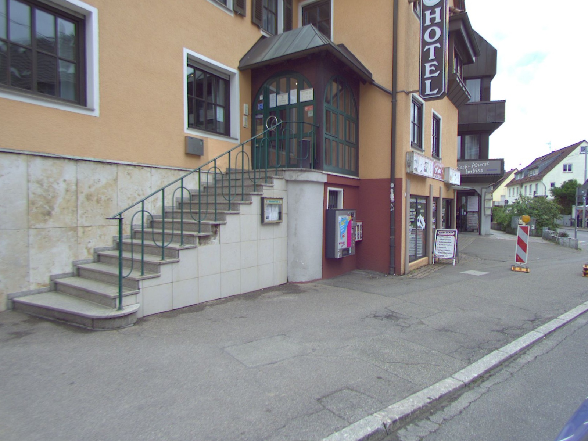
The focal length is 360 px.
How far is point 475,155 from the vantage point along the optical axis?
19233 millimetres

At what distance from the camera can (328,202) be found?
8.11 metres

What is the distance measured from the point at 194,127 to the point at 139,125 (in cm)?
119

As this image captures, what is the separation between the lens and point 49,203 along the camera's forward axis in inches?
212

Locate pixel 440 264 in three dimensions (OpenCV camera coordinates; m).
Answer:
(4.22, 1.22, 10.33)

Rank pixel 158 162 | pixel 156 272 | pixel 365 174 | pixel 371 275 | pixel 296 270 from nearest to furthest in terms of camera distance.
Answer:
pixel 156 272, pixel 158 162, pixel 296 270, pixel 371 275, pixel 365 174

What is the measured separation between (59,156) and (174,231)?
193 cm

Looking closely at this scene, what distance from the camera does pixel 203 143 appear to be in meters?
7.47

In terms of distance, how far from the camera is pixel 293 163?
8056 mm

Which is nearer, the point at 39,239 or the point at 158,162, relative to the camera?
the point at 39,239

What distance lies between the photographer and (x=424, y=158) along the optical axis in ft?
30.7

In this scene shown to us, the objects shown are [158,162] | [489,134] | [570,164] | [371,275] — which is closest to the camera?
[158,162]

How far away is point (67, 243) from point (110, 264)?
698mm

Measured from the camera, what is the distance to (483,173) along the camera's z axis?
18410mm

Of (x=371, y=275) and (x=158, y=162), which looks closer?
(x=158, y=162)

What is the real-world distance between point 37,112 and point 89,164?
93 cm

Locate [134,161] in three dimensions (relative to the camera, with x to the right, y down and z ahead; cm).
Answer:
(-274, -97, 638)

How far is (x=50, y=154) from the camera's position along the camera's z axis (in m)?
5.35

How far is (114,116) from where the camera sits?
6096 mm

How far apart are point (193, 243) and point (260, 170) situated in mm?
2550

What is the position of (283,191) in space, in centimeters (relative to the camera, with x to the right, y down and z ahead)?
(-20, -55, 724)

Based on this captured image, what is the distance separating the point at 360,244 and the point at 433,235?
3596 millimetres

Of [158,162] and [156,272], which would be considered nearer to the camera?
[156,272]
